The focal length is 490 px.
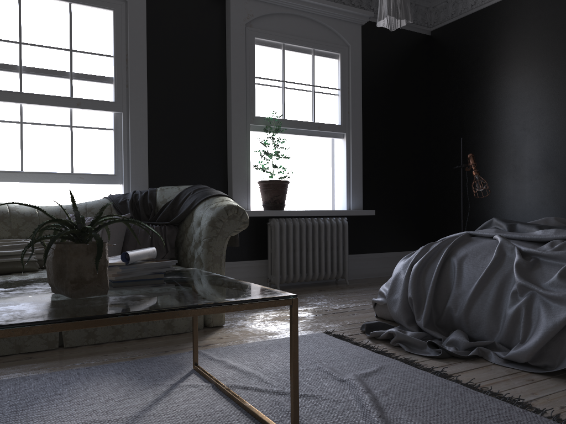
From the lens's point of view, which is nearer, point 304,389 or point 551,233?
point 304,389

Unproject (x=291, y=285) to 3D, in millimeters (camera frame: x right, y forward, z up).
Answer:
(104, 5965, -772)

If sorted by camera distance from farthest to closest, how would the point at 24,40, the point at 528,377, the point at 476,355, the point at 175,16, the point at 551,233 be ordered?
the point at 175,16, the point at 24,40, the point at 551,233, the point at 476,355, the point at 528,377

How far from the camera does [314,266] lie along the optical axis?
5.82 metres

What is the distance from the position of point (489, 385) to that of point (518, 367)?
1.19ft

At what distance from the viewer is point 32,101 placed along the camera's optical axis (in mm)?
4508

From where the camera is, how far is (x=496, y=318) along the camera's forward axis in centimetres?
298

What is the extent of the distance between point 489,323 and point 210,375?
1.71 m

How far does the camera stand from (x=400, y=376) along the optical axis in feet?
8.37

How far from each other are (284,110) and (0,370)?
4.11m

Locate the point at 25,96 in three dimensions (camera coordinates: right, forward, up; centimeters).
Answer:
(-236, 448, 114)

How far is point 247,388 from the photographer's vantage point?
2384 mm

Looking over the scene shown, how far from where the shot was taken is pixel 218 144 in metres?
5.53

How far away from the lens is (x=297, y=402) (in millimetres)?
1772

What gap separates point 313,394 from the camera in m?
2.29

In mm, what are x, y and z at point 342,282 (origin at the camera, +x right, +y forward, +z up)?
(751, 6141, -767)

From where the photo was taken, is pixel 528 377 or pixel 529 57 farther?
pixel 529 57

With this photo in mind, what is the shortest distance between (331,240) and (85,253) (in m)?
4.41

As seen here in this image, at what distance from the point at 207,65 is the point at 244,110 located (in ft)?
2.08

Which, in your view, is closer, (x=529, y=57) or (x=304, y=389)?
(x=304, y=389)

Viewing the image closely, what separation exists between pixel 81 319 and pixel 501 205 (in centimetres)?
584

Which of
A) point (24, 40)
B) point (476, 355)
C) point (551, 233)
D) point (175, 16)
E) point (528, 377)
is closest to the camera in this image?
point (528, 377)

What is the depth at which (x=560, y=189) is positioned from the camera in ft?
18.1
